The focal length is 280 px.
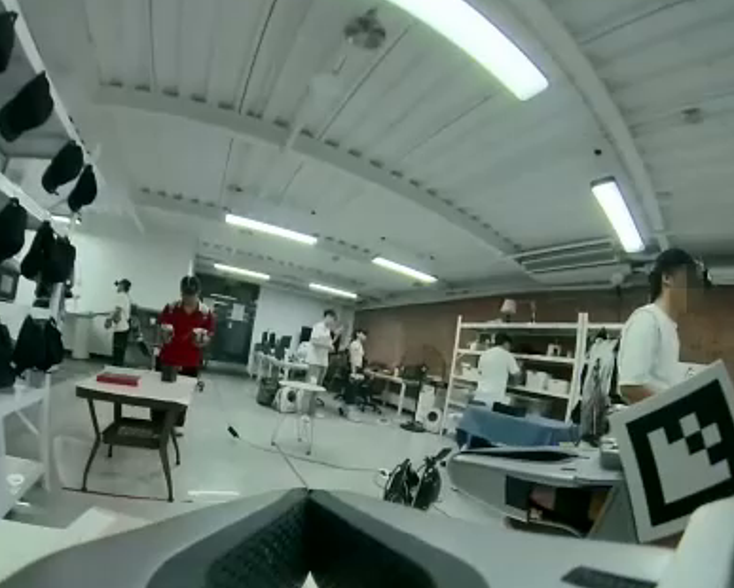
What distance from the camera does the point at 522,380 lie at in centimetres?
368.9

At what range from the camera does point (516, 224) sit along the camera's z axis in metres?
3.596

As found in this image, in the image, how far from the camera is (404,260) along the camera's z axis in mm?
5240

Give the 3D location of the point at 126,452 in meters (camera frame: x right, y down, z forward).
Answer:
(-1.799, 1.153, 1.474)

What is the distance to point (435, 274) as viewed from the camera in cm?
561.8

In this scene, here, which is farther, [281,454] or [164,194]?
[164,194]

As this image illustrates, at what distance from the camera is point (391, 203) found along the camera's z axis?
3.590 metres

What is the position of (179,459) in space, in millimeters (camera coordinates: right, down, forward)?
(-1378, 1217, 1612)

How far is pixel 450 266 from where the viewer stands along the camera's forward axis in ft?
17.045

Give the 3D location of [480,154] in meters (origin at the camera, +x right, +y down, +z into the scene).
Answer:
(1.026, -1.247, 2.526)

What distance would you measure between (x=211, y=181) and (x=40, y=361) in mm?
3047

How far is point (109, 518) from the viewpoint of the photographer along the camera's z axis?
0.181 metres

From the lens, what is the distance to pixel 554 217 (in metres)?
3.222

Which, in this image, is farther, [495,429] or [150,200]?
[150,200]

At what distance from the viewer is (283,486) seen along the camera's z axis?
175.6cm

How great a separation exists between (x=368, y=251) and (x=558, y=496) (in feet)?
16.873

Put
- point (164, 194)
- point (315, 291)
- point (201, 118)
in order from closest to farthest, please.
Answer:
1. point (201, 118)
2. point (164, 194)
3. point (315, 291)

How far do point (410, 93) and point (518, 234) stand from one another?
2538 millimetres

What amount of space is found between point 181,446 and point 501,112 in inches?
146.40

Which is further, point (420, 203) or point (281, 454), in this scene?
point (420, 203)

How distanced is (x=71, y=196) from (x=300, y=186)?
8.482 ft

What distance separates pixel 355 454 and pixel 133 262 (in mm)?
4203

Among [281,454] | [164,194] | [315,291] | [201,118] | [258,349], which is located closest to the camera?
[201,118]
